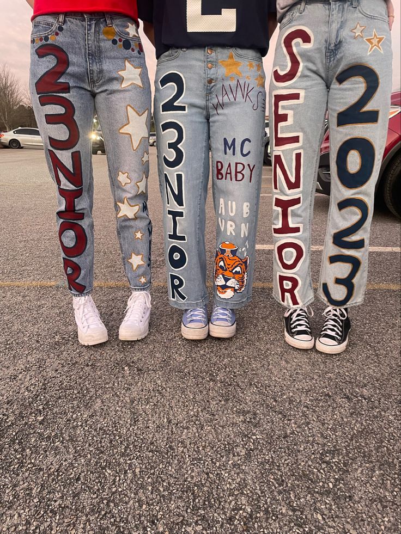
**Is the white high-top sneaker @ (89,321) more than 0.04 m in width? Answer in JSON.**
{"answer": true}

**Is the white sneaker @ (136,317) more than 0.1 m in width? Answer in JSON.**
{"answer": false}

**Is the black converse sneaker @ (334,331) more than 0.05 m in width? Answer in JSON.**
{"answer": true}

